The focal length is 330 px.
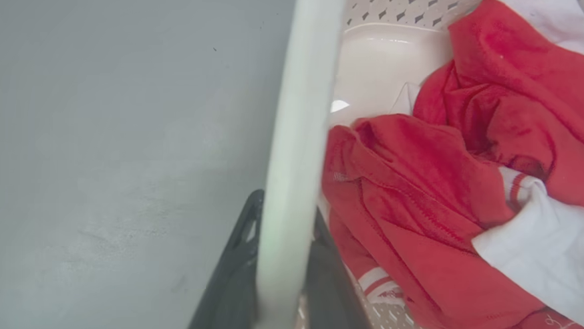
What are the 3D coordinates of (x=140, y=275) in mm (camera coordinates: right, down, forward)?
(-133, 97, 280)

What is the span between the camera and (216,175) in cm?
27.9

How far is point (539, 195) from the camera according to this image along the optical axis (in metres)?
0.197

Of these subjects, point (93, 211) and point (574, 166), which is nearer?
point (574, 166)

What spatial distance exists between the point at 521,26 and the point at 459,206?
0.121 metres

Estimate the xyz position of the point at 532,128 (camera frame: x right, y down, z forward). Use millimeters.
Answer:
(147, -22, 198)

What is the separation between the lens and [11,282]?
0.890 ft

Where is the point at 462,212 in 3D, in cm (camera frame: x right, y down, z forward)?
(11.0, 3.1, 21.0)

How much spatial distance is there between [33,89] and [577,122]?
396mm

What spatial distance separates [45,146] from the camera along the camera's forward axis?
0.267 m

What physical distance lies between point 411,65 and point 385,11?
0.045 metres

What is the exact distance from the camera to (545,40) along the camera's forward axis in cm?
20.7

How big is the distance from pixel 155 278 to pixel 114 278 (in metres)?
0.035

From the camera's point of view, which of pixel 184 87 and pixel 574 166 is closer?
pixel 574 166

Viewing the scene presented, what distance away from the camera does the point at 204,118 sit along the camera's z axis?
27.6 centimetres

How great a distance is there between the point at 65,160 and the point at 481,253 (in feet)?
1.055

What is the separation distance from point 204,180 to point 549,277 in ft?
0.844

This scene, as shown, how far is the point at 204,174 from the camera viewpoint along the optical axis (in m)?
0.279

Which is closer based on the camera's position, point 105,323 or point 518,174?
point 518,174

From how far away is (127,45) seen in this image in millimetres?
267

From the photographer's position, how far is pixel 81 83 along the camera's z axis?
0.267m
